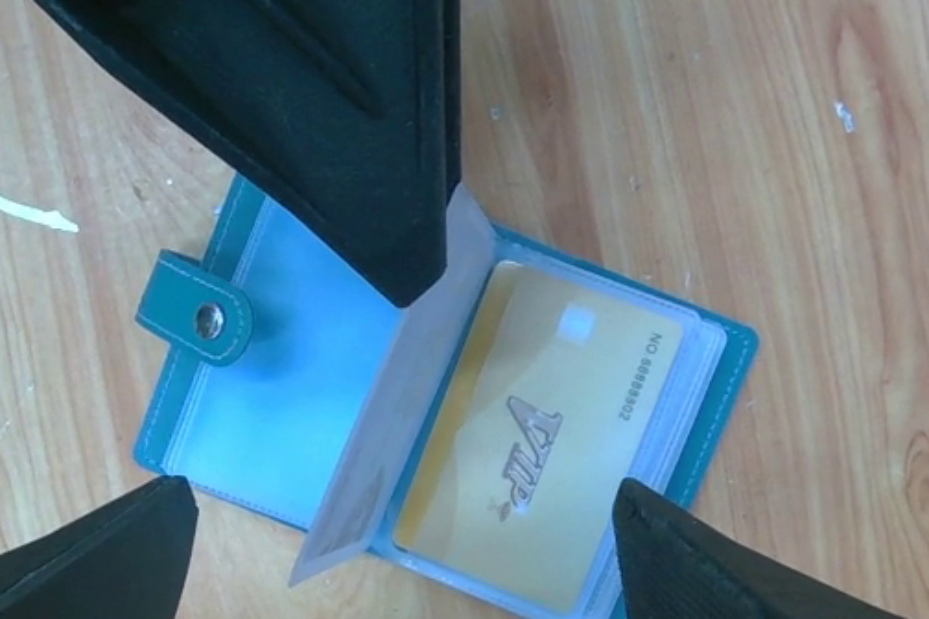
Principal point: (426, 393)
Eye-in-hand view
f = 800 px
Measured from the gripper fingertips, where does the yellow card sit? Use inches and the camera axes x right, y up, z backward, and give x, y, z.
Answer:
(1.7, 1.2, -2.6)
How far and in which direction is the white scrap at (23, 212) from the gripper's fingertips? Give it as x, y, z in inches using camera axes x right, y up, z backward.
Answer:
(-4.4, 2.8, -3.2)
